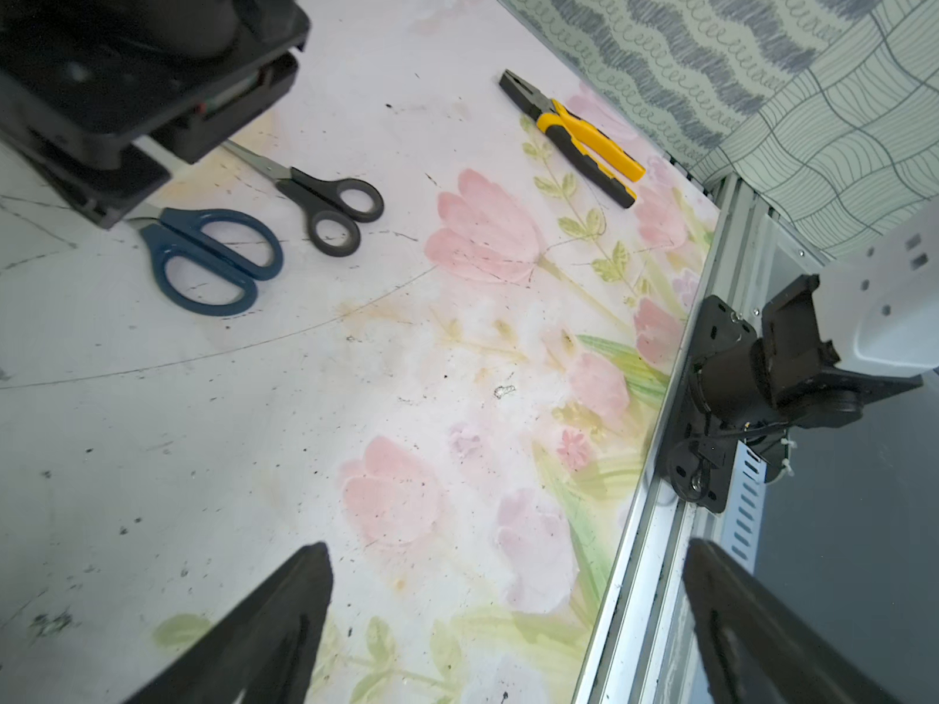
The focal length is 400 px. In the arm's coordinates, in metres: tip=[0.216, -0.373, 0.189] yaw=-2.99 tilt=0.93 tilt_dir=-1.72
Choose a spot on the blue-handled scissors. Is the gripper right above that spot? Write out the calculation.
Blue-handled scissors: pixel (172, 233)
Where the gripper would land: (407, 541)
Error right in the image ~ -0.155 m
Error up in the image ~ 0.159 m
Image right, in the arm's axes = (cos(yaw), sin(yaw)) = (cos(-2.99), sin(-2.99)) = (-0.989, -0.151)
Image up, in the arm's axes = (-sin(yaw), cos(yaw)) = (0.151, -0.989)
Move = error right * image right + error up * image up = -0.155 * (-0.989, -0.151) + 0.159 * (0.151, -0.989) = (0.177, -0.134) m
New position = tip + move = (0.216, -0.373) + (0.177, -0.134) = (0.393, -0.507) m
Length of the move = sqrt(0.177**2 + (-0.134)**2) = 0.222 m
Lined up (within 0.02 m)? 0.222 >= 0.02, so no
